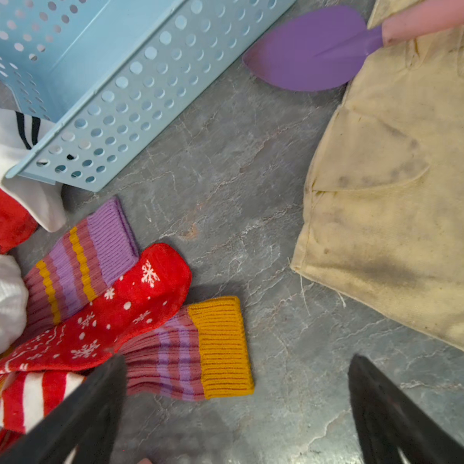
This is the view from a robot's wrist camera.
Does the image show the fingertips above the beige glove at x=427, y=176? No.
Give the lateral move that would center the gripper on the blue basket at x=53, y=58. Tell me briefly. I'd say 22.5 centimetres left.
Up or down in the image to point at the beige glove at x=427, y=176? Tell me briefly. Nudge it up.
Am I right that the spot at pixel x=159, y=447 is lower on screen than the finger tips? Yes.
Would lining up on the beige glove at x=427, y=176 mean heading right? yes
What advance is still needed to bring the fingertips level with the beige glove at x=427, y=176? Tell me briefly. 10.8 centimetres in the pointing direction.
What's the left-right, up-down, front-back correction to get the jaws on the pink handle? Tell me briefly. Should be 13.2 centimetres right, 12.8 centimetres up and 15.5 centimetres forward.
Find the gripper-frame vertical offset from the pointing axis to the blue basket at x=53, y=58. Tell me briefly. You'd move 11.6 centimetres up.
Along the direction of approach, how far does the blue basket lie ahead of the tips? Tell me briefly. 30.4 centimetres along the approach axis.
